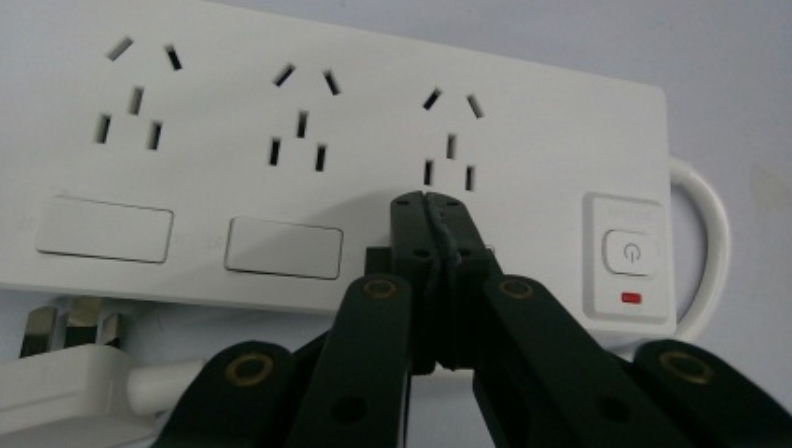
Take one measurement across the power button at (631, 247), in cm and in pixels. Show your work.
Real size ≈ 1.3 cm
Opposite edges: (631, 232), (631, 275)
Apparent size = 275 - 232 = 43 px
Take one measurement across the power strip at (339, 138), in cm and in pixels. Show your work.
Real size ≈ 8.4 cm
Opposite edges: (326, 311), (348, 30)
Apparent size = √((348 - 326)² + (311 - 30)²) = 282 px
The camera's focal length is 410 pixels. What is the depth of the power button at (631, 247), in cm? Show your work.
Distance = focal length · real size / apparent size = 410 · 1.3 / 43 = 12.4 cm
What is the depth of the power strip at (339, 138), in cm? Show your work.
Distance = focal length · real size / apparent size = 410 · 8.4 / 282 = 12.2 cm
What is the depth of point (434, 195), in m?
0.109
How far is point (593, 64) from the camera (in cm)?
16.9
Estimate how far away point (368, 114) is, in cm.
12.0
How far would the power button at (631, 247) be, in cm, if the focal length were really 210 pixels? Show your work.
Distance = focal length · real size / apparent size = 210 · 1.3 / 43 = 6.3 cm
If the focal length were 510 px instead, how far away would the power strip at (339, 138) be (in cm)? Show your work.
Distance = focal length · real size / apparent size = 510 · 8.4 / 282 = 15.2 cm
